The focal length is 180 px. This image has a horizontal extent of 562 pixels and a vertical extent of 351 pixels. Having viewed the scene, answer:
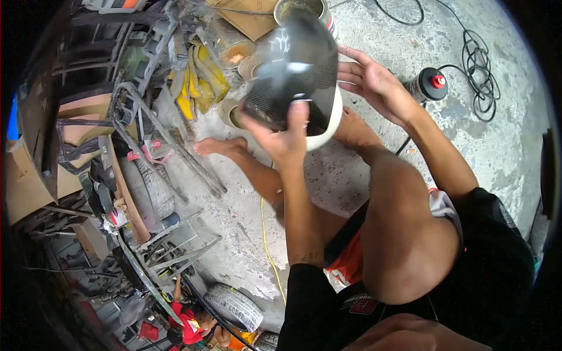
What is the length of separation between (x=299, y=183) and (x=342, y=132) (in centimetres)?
25.6

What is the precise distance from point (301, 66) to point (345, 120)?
327 mm

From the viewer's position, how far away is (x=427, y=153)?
23.3 centimetres

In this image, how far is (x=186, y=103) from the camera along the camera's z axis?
828mm

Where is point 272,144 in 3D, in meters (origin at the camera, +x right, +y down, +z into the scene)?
(-0.011, -0.043, 0.269)

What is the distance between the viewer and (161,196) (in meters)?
1.11

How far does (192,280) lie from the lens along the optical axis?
159.4cm

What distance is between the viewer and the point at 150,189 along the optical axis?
1038 mm

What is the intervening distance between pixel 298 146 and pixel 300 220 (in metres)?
0.15

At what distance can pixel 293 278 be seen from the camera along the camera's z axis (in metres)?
0.33

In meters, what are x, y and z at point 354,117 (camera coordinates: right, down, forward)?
(0.214, -0.161, 0.473)

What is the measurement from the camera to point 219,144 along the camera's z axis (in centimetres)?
70.0

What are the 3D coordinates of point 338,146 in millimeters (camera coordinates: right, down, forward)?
(220, -98, 648)

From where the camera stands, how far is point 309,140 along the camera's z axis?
469 mm

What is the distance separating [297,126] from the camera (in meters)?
0.24
